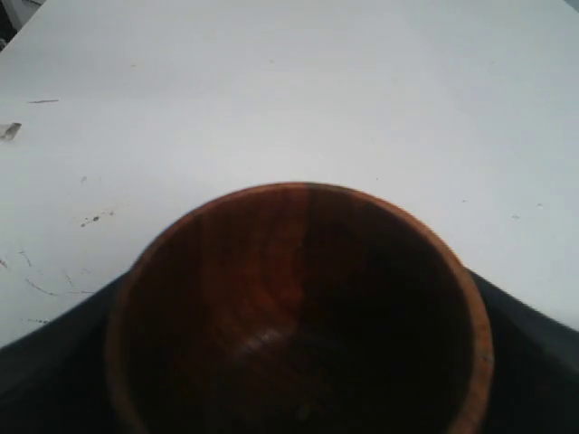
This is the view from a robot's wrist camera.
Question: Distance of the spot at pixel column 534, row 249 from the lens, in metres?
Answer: 0.304m

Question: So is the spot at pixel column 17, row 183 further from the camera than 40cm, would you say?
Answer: no

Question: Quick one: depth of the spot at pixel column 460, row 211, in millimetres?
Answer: 323mm

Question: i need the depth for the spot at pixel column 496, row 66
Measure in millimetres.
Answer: 493mm

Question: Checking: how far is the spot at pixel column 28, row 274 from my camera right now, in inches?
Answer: 10.0in

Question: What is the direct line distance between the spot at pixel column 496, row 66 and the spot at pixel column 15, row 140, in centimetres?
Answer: 46.9cm

